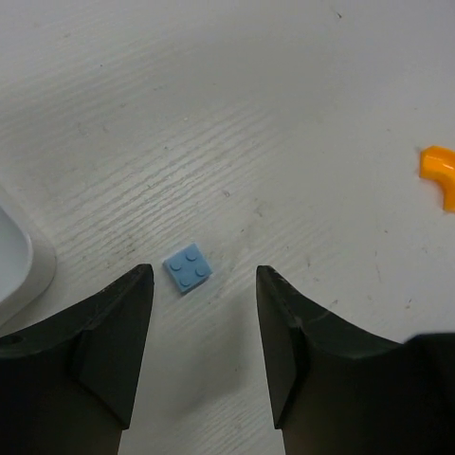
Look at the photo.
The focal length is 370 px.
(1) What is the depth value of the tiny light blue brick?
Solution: 6.4 inches
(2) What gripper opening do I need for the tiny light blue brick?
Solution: 0.6 inches
